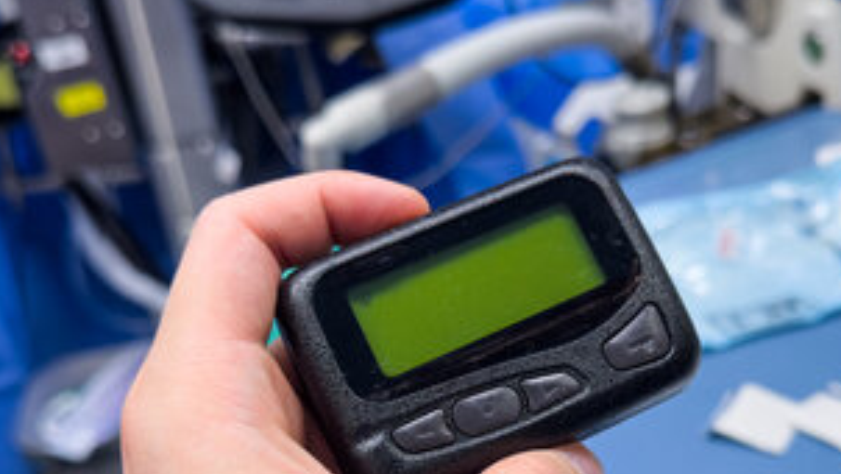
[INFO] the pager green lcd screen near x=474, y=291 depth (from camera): 240 mm.
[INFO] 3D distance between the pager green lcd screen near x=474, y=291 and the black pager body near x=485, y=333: 9 mm.
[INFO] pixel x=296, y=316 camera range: 236 mm.
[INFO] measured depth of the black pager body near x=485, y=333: 239 mm.
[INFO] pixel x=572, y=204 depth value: 242 mm.
